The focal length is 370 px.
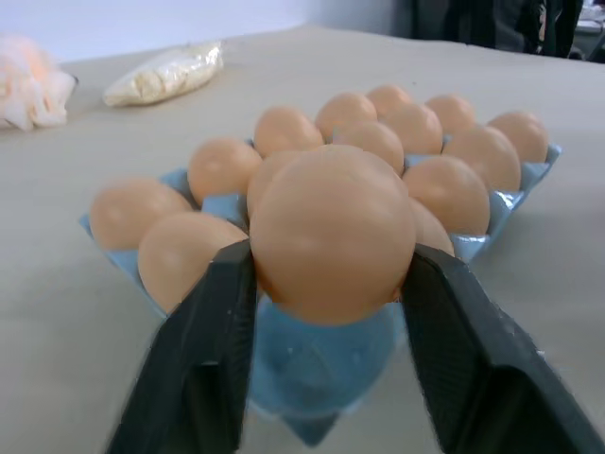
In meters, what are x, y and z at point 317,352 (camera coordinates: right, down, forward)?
(0.004, 0.036, 0.107)

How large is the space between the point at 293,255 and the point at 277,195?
0.016 m

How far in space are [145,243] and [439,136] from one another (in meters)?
0.164

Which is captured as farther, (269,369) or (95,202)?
(95,202)

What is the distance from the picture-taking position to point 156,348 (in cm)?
6.5

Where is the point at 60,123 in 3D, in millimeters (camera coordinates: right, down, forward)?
(-251, -109, 382)

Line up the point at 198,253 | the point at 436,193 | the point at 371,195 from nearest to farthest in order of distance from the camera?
the point at 371,195 < the point at 198,253 < the point at 436,193

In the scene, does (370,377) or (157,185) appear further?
(157,185)

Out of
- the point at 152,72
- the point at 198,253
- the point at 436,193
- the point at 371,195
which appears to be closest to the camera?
the point at 371,195

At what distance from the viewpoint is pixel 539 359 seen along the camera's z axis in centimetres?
6.1

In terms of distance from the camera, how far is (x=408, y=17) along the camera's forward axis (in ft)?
3.398

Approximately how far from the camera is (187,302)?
71 millimetres

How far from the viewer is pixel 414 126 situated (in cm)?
21.0

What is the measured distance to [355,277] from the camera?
84 mm

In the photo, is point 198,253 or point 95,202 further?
point 95,202

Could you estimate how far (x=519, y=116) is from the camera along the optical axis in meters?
0.221

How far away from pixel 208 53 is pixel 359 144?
1.179ft

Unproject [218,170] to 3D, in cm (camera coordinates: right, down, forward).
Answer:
(-3.8, -2.7, 17.2)

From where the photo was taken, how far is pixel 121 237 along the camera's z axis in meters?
0.151

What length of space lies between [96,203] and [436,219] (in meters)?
0.143

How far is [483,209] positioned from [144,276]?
134mm

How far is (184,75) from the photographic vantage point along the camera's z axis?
43.3 cm
